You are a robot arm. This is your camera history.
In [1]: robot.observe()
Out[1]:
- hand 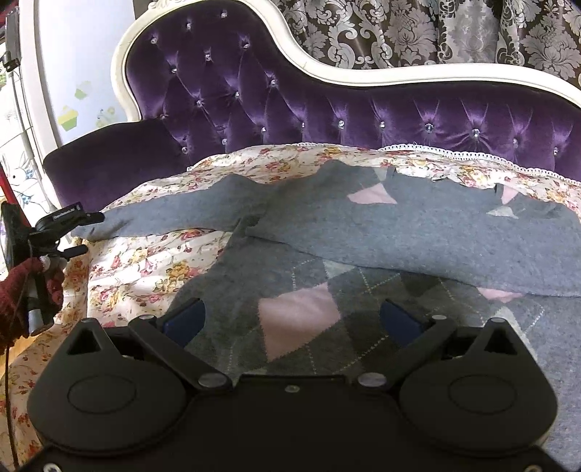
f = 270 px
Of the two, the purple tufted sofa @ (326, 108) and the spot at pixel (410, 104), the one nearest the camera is the spot at pixel (410, 104).
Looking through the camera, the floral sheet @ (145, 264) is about 278 millimeters away.
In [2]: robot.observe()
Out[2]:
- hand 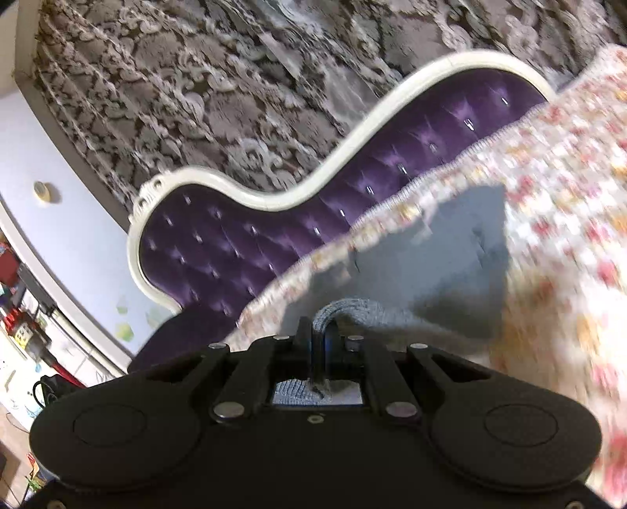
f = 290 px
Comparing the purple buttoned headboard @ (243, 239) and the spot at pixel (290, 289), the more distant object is the purple buttoned headboard @ (243, 239).
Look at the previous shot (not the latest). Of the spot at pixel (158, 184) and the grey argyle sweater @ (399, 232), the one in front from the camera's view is the grey argyle sweater @ (399, 232).
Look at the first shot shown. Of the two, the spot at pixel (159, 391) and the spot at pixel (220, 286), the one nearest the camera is the spot at pixel (159, 391).
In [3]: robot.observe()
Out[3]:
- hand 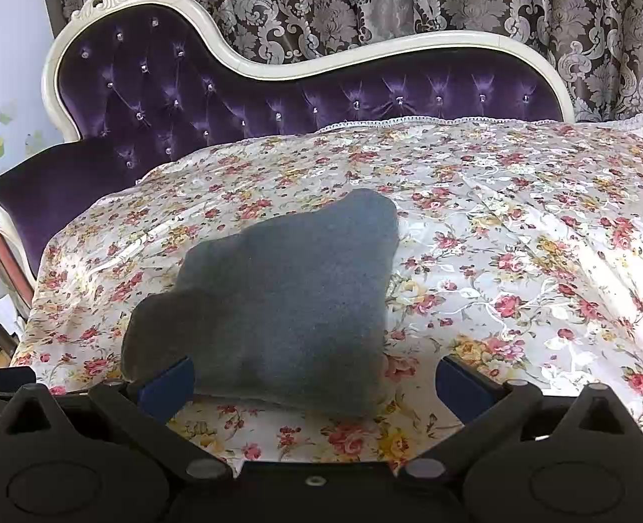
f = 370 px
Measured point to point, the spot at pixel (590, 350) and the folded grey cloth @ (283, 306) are 209 millimeters apart.
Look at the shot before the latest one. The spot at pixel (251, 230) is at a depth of 803 millimeters.
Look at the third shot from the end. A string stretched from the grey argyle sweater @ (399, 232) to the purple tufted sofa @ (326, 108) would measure 382 millimeters.
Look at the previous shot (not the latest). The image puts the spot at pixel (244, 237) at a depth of 811 millimeters.
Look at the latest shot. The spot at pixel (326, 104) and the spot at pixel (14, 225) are 706 millimeters apart.
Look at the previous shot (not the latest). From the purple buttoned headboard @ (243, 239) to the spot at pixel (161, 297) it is 335 millimeters.
